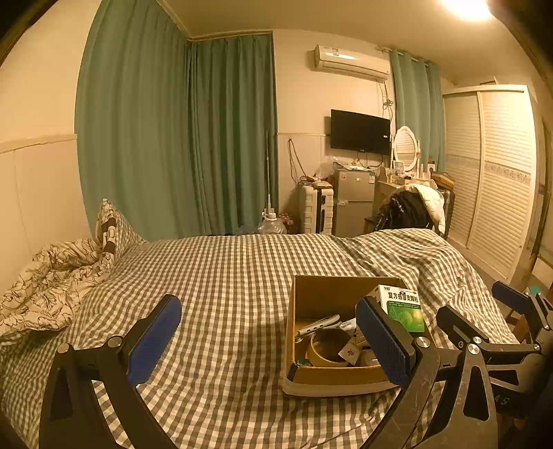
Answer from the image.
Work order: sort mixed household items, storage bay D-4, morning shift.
1. Of the two, point column 140, row 193 and the green medicine box located at column 403, row 307, which is closest to the camera? Return JSON.
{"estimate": "green medicine box located at column 403, row 307"}
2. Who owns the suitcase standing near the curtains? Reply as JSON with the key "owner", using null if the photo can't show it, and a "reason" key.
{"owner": null, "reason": "The photo can't show who owns the suitcase."}
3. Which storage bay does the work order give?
Bay D-4
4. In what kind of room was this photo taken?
It was taken in a bedroom.
5. From the camera, how far is point column 247, row 94, in cm? Round it. Return JSON.
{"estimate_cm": 191}
6. The tape roll located at column 327, row 347 vs the open cardboard box located at column 332, row 378: is the first one nearer the camera? Return JSON.
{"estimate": false}
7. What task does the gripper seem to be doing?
It seems to be picking up an item from a box or putting one into it.
